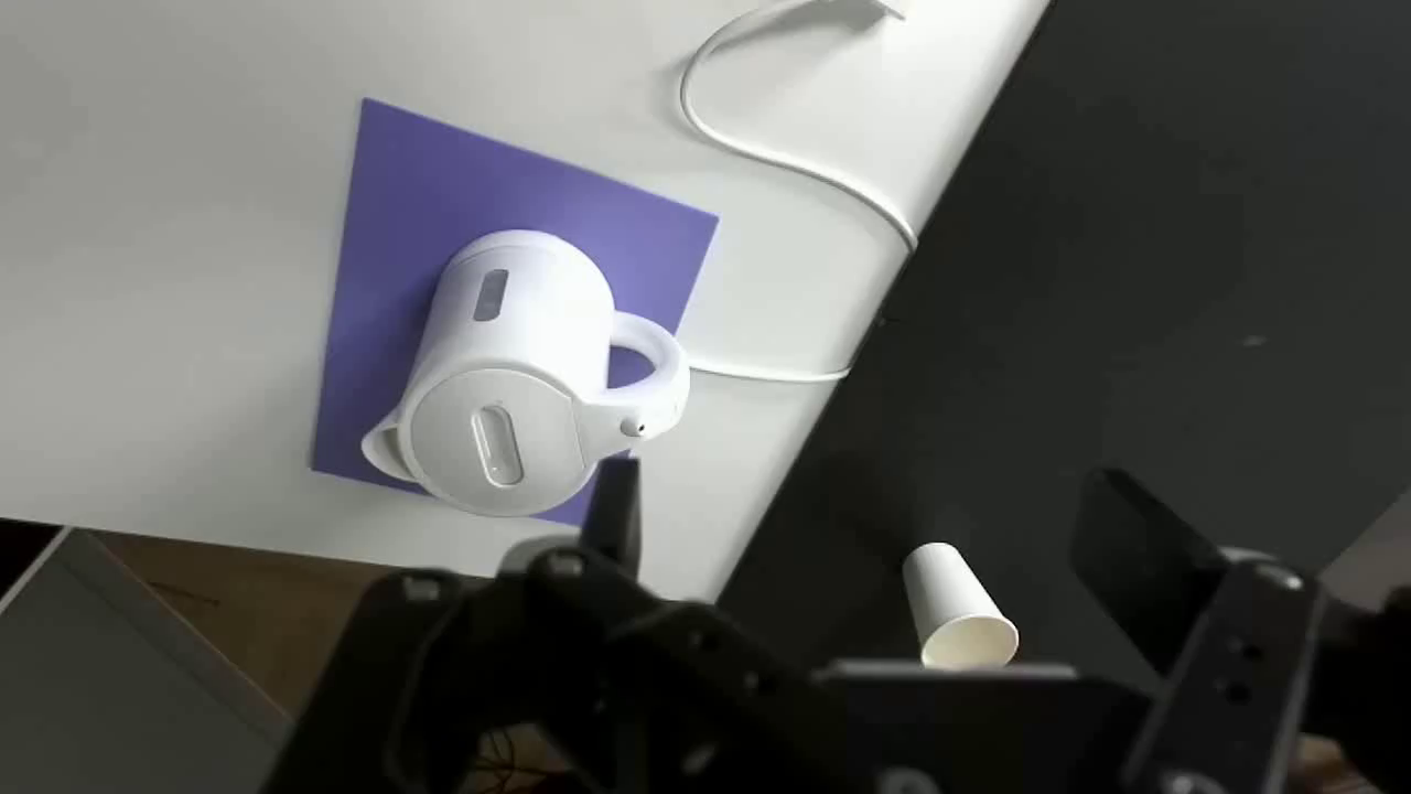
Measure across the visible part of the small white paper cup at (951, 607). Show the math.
Real size ≈ 7.2 cm
Opposite edges: (912, 616), (992, 599)
Size in pixels = sqrt((992 - 912)^2 + (616 - 599)^2) = 82 px
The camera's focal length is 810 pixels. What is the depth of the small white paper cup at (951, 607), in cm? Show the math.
Depth = focal length * real size / size in pixels = 810 * 7.2 / 82 = 71.1 cm
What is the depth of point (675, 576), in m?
0.803
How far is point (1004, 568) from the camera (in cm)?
82.7
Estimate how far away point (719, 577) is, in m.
0.809
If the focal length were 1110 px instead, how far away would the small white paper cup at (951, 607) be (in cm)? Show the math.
Depth = focal length * real size / size in pixels = 1110 * 7.2 / 82 = 97.5 cm
